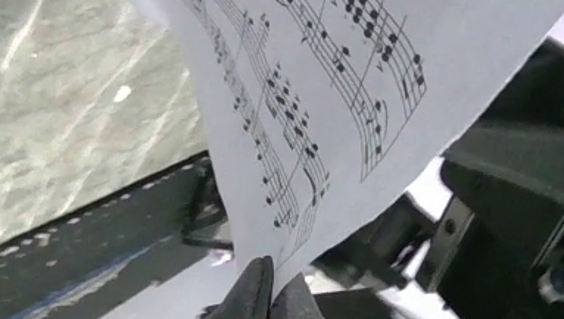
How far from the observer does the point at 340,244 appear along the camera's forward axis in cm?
47.6

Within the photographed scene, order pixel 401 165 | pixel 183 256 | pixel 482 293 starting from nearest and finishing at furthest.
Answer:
pixel 401 165 → pixel 482 293 → pixel 183 256

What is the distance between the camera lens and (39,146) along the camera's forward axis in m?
0.312

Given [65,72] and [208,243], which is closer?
[65,72]

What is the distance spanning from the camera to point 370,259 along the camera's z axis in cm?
47.2

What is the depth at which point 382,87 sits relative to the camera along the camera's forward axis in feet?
0.357

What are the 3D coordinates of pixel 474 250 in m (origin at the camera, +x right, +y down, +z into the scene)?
(0.069, 0.032, 0.222)

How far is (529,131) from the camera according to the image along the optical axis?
15.2cm

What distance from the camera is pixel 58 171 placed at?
335mm

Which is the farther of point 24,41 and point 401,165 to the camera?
point 24,41

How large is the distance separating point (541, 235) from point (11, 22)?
213 millimetres

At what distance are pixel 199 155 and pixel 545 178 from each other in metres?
0.333

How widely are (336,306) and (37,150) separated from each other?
0.560 feet

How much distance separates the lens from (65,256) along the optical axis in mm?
383

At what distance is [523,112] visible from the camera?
168 millimetres

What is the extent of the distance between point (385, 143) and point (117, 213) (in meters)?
0.321

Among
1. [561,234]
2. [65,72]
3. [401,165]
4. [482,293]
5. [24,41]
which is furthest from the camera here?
[65,72]

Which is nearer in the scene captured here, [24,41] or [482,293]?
[482,293]

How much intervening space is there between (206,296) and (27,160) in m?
0.334

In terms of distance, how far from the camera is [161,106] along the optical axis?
0.380 meters

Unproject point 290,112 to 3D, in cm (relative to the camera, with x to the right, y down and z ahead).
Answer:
(0.2, -1.0, 13.3)

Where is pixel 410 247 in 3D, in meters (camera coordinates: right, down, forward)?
(0.098, 0.068, 0.480)

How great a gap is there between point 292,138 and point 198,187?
1.133 ft
